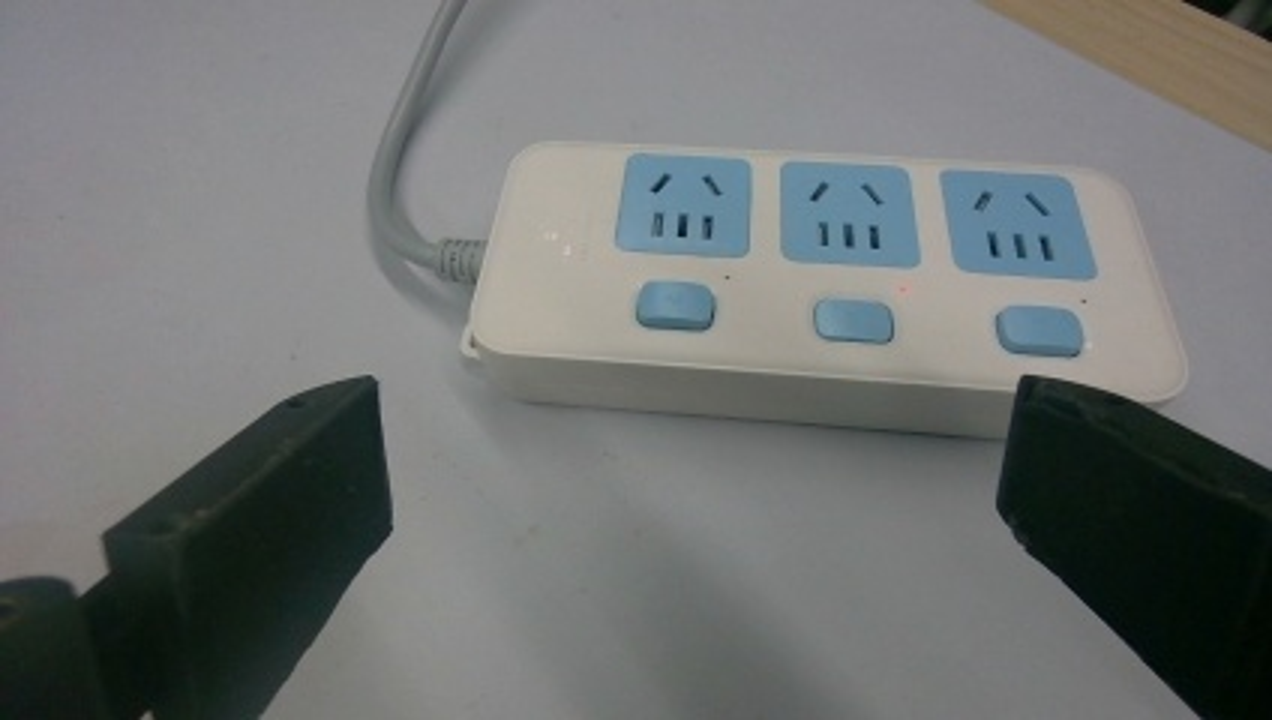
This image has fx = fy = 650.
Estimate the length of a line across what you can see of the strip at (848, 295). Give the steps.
True size ~ 22.9 cm
Edges: (372, 167), (1183, 386)
Size in the image = sqrt((1183 - 372)**2 + (386 - 167)**2) = 840 px
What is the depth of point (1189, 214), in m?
0.200
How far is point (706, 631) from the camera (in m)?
0.148
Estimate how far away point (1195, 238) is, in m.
0.196
